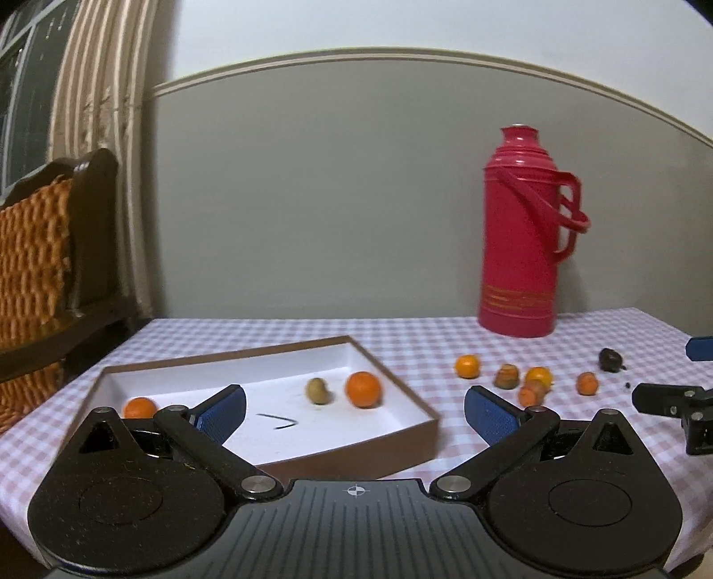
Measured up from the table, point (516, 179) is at 262 millimetres.
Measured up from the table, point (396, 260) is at 105 millimetres.
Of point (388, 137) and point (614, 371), point (614, 371) is lower.
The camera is 208 millimetres above the table.
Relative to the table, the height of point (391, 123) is 381 millimetres.
